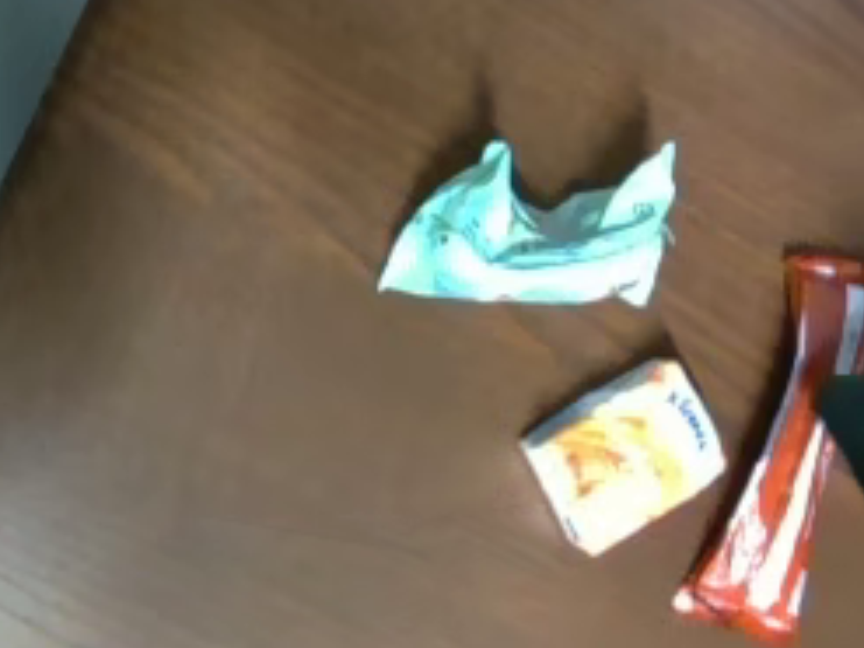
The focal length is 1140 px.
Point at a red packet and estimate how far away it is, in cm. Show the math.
Pixel: (743, 586)
Endpoints: (733, 625), (843, 255)
Size in the image = √((843 − 733)² + (625 − 255)²) = 386 px
Real size ≈ 17.2 cm
Distance = focal length × real size ÷ size in the image = 1140 × 17.2 ÷ 386 = 50.8 cm
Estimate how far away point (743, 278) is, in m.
0.524
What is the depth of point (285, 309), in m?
0.473
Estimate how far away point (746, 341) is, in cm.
52.1
